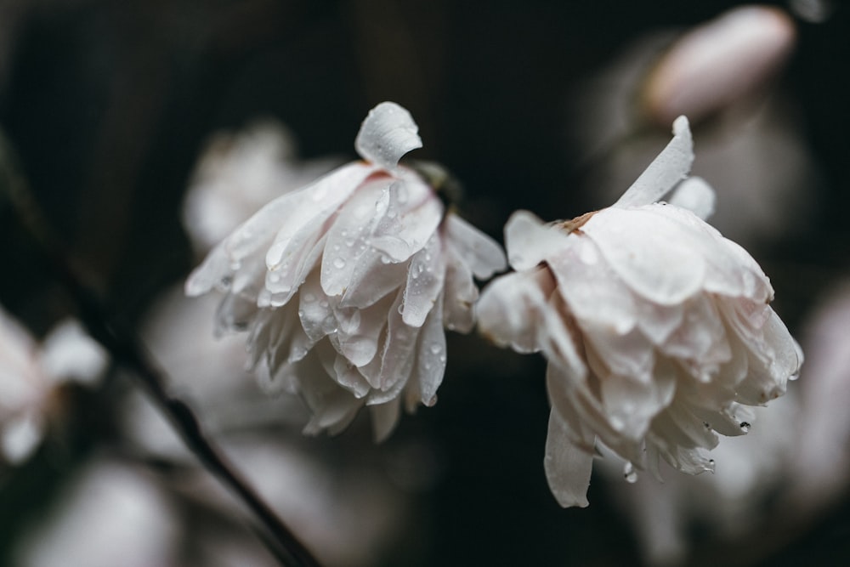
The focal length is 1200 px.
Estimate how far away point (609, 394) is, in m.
0.283
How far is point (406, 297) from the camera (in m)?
0.301
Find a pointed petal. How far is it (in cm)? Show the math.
Location: (566, 466)
Endpoints: (552, 411), (576, 505)
Size in pixels = √((576 - 552)² + (505 - 411)²) = 97 px
Real size ≈ 2.4 cm
Distance from the camera = focal length × real size / size in pixels = 1200 × 2.4 / 97 = 29.7 cm
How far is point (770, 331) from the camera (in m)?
0.296
